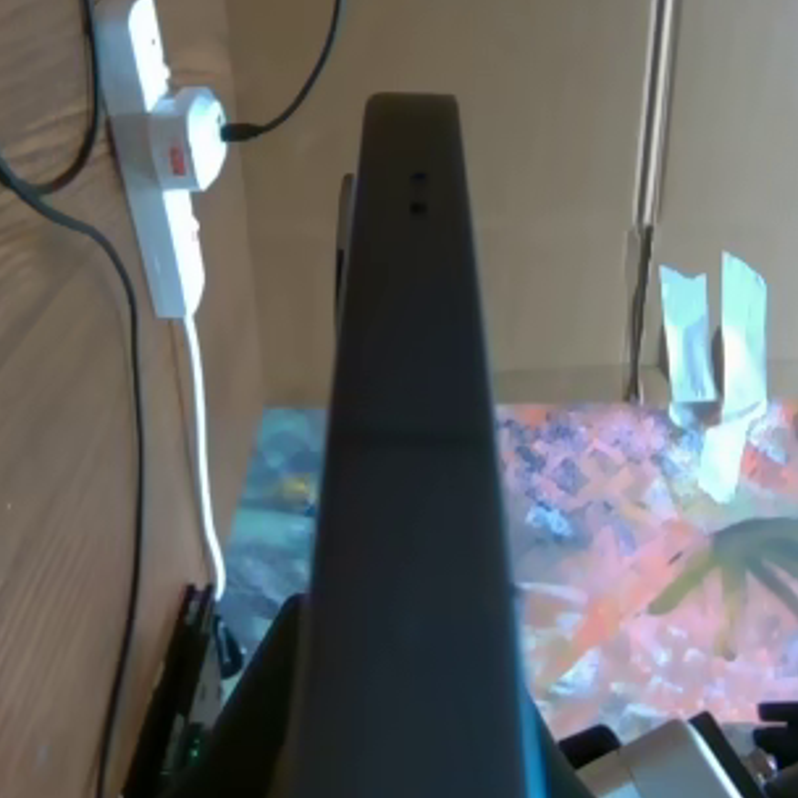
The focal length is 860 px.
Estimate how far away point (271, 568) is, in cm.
114.1
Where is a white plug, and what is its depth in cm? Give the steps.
Location: (169, 124)
Edge pixels: (118, 165), (224, 143)
Size in the image = √((224 - 118)² + (165 - 143)²) = 108 px
Actual size ≈ 6.4 cm
Depth = focal length · actual size / size in the image = 860 · 6.4 / 108 = 51.0 cm
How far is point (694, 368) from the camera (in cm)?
101.2
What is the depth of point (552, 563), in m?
1.14
